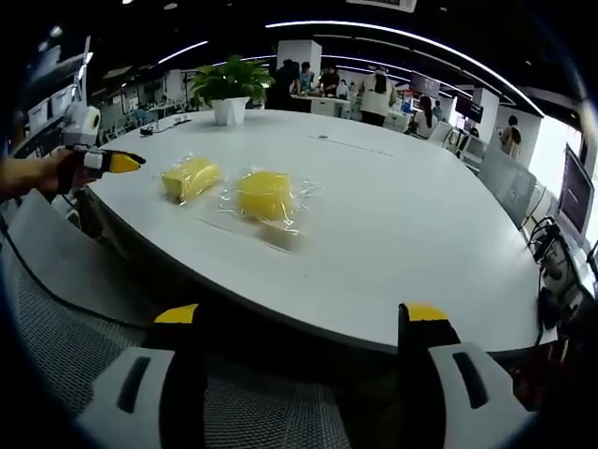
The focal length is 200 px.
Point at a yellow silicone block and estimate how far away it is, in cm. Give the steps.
Location: (264, 191)
Opposite edges: (238, 195), (291, 195)
Span in pixels = 291 - 238 = 53 px
Actual span ≈ 7.3 cm
Depth = focal length * actual span / span in pixels = 200 * 7.3 / 53 = 27.5 cm
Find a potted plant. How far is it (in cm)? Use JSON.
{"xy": [225, 86], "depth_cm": 62.8}
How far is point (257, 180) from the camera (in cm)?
27.9
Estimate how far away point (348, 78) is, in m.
4.929
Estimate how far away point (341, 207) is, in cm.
30.8
